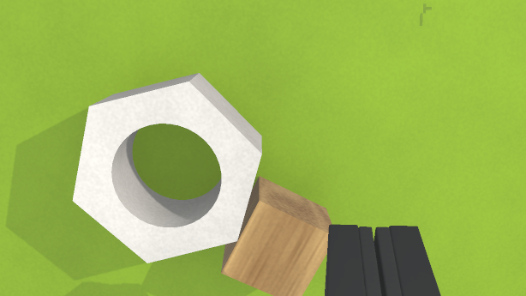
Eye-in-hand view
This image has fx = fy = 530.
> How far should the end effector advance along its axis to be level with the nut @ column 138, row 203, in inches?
1.2
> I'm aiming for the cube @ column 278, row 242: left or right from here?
left
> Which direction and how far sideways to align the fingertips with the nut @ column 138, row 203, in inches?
left: 2.1
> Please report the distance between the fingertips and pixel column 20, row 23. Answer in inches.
3.9
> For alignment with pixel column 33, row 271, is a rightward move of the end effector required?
no
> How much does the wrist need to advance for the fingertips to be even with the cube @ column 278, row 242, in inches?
0.9
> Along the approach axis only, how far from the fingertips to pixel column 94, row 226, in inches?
1.5
